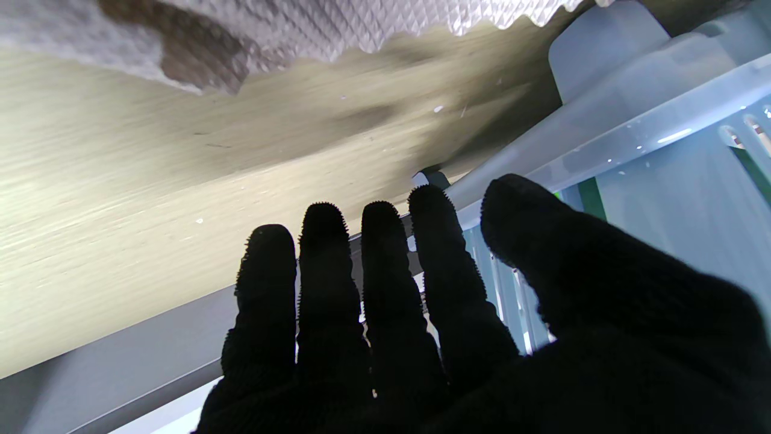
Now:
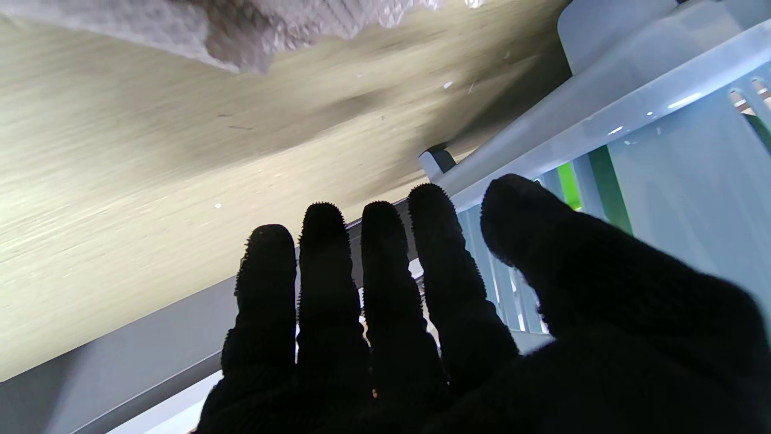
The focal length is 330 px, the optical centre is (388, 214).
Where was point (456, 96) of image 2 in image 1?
[448, 120]
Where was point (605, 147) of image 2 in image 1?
[593, 179]
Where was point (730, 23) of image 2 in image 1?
[724, 58]
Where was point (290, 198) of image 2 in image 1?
[277, 214]
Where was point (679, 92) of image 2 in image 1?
[670, 127]
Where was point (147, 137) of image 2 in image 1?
[117, 153]
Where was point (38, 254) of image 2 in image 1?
[7, 265]
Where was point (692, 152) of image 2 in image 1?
[682, 188]
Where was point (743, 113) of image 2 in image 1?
[735, 151]
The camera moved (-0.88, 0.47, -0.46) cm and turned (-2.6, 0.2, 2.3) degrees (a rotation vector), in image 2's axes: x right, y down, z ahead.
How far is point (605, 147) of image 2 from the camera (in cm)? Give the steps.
In image 1: (593, 179)
Lens distortion: small
With the camera's turn undone = (593, 179) rotated by (2.6, -0.2, -2.3) degrees = (591, 156)
Shift in x = 591 - 605 = -14 px
Pixels from centre = 591 - 388 = 203 px
Depth = (focal length * move right - pixels from centre * move ahead) / shift = (330 * (-0.88) - 203 * (-0.46)) / (-14) = (-290.4 - (-93.38)) / (-14) = -197.02 / (-14) = 14.1 cm
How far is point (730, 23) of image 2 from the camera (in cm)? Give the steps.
In image 1: (724, 58)
Lens distortion: too large to triangulate
Estimated depth ~ 12.7 cm
